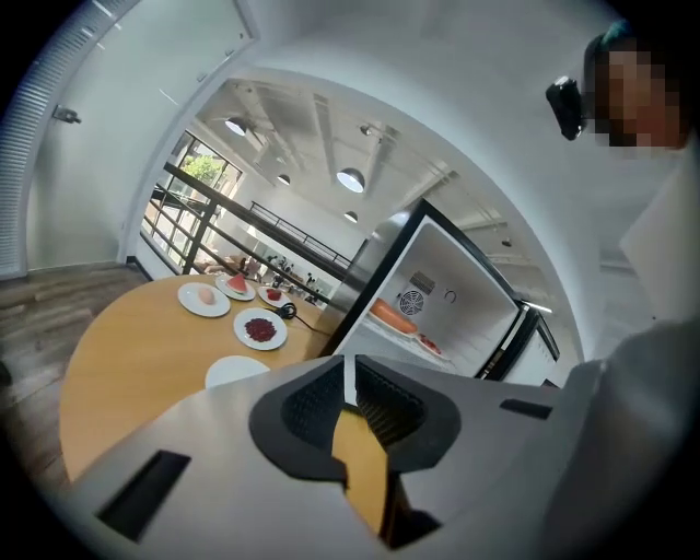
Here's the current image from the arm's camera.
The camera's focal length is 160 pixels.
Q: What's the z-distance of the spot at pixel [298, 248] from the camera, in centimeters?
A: 96.2 cm
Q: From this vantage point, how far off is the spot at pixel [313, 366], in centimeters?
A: 8.7 cm
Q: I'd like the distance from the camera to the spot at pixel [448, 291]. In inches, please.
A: 19.8 in
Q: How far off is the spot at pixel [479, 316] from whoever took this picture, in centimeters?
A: 40.8 cm
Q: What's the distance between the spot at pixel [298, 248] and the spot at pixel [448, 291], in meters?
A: 0.811 m
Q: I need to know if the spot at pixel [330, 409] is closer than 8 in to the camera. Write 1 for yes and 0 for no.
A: 1
